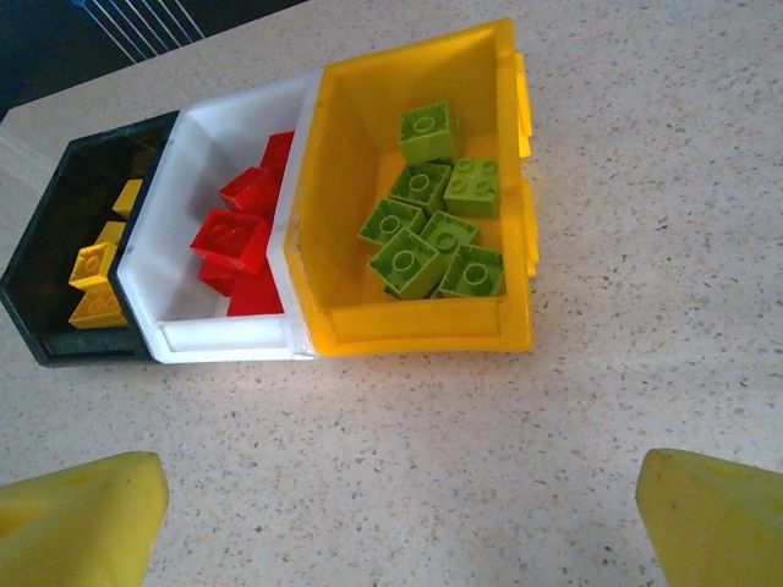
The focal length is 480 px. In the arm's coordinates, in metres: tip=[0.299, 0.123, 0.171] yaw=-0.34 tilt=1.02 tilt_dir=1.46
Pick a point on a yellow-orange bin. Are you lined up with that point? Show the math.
Yellow-orange bin: pixel (416, 328)
Going straight down, the gripper lands at: (520, 532)
Error right in the image ≈ -0.035 m
Error up in the image ≈ 0.094 m
Image right, in the arm's axes = (cos(yaw), sin(yaw)) = (cos(-0.34), sin(-0.34)) = (0.943, -0.333)
Image up, in the arm's axes = (-sin(yaw), cos(yaw)) = (0.333, 0.943)
Move = error right * image right + error up * image up = -0.035 * (0.943, -0.333) + 0.094 * (0.333, 0.943) = (-0.002, 0.100) m
New position = tip + move = (0.299, 0.123) + (-0.002, 0.100) = (0.297, 0.223) m
Length of the move = sqrt((-0.002)^2 + 0.100^2) = 0.100 m
Lined up (within 0.02 m)? 0.100 >= 0.02, so no
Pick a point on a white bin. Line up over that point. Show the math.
White bin: pixel (222, 344)
Going straight down, the gripper lands at: (520, 532)
Error right in the image ≈ -0.160 m
Error up in the image ≈ 0.106 m
Image right, in the arm's axes = (cos(yaw), sin(yaw)) = (cos(-0.34), sin(-0.34)) = (0.943, -0.333)
Image up, in the arm's axes = (-sin(yaw), cos(yaw)) = (0.333, 0.943)
Move = error right * image right + error up * image up = -0.160 * (0.943, -0.333) + 0.106 * (0.333, 0.943) = (-0.116, 0.153) m
New position = tip + move = (0.299, 0.123) + (-0.116, 0.153) = (0.183, 0.276) m
Length of the move = sqrt((-0.116)^2 + 0.153^2) = 0.192 m
Lined up to begin with (within 0.02 m)? 0.192 >= 0.02, so no
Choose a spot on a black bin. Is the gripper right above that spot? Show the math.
Black bin: pixel (49, 323)
Going straight down, the gripper lands at: (520, 532)
Error right in the image ≈ -0.325 m
Error up in the image ≈ 0.147 m
Image right, in the arm's axes = (cos(yaw), sin(yaw)) = (cos(-0.34), sin(-0.34)) = (0.943, -0.333)
Image up, in the arm's axes = (-sin(yaw), cos(yaw)) = (0.333, 0.943)
Move = error right * image right + error up * image up = -0.325 * (0.943, -0.333) + 0.147 * (0.333, 0.943) = (-0.258, 0.247) m
New position = tip + move = (0.299, 0.123) + (-0.258, 0.247) = (0.041, 0.370) m
Length of the move = sqrt((-0.258)^2 + 0.247^2) = 0.357 m
Lined up (within 0.02 m)? 0.357 >= 0.02, so no
